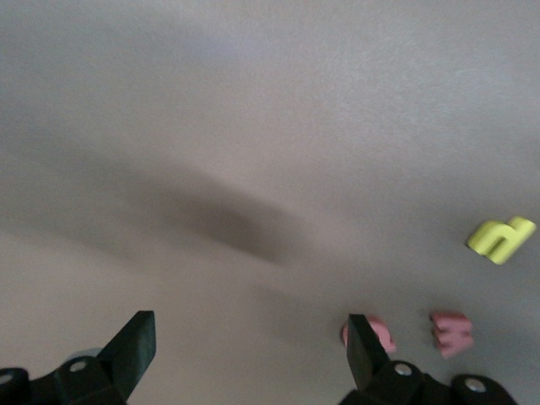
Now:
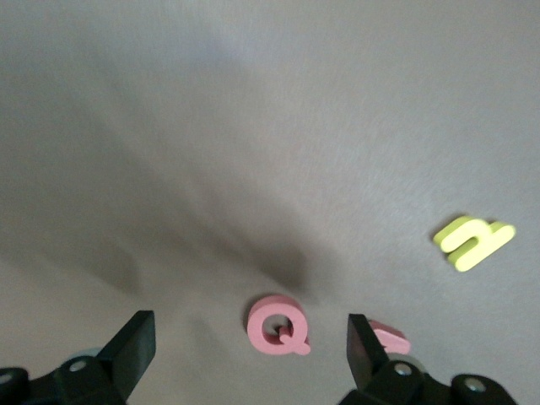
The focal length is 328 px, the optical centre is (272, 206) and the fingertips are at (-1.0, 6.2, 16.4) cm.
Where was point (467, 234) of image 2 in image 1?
[496, 238]
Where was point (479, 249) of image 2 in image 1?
[509, 246]
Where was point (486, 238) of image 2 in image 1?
[512, 237]
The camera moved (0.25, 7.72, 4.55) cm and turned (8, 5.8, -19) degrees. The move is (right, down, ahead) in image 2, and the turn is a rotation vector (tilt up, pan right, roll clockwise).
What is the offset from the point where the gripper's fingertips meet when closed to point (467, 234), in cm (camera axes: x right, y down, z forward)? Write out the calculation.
Same point in image 1: (496, 238)
Lens distortion: small
Corrected for the turn = (496, 238) rotated by (-8, -5.8, 19) degrees = (429, 346)
Disparity in y = 346 - 234 = 112 px
Pixels from centre = 346 - 206 = 140 px
Depth = (focal length × move down - pixels from centre × move ahead) / disparity = (328 × 7.72 - 140 × 4.55) / 112 = (2532.16 - 637) / 112 = 1895.16 / 112 = 16.9 cm
Right of the camera ≈ 10.2 cm
Down from the camera ≈ 1.5 cm
From the fingertips = (right, down, depth) - fingertips = (10.2, 1.5, 16.9) - (-1.0, 6.2, 16.4) = (11.2, -4.7, 0.5) cm
Between the fingers? no
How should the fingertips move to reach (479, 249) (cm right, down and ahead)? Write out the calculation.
Same point in image 1: (509, 246)
Lens distortion: small
Corrected for the turn = (509, 246) rotated by (-8, -5.8, 19) degrees = (439, 358)
Disparity in y = 358 - 249 = 109 px
Pixels from centre = 358 - 206 = 152 px
Depth = (focal length × move down - pixels from centre × move ahead) / disparity = (328 × 7.72 - 152 × 4.55) / 109 = (2532.16 - 691.6) / 109 = 1840.56 / 109 = 16.9 cm
Right of the camera ≈ 10.8 cm
Down from the camera ≈ 2.3 cm
From the fingertips = (right, down, depth) - fingertips = (10.8, 2.3, 16.9) - (-1.0, 6.2, 16.4) = (11.8, -3.9, 0.5) cm
Between the fingers? no
